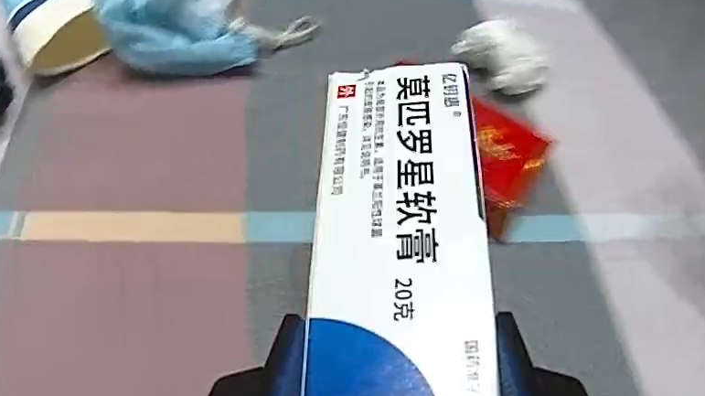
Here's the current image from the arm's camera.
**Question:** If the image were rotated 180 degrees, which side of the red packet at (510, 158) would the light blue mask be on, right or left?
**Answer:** right

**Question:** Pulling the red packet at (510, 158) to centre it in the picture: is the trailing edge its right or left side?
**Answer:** right

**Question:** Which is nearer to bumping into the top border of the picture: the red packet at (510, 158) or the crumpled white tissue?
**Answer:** the crumpled white tissue

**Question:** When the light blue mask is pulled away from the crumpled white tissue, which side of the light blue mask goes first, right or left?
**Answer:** left

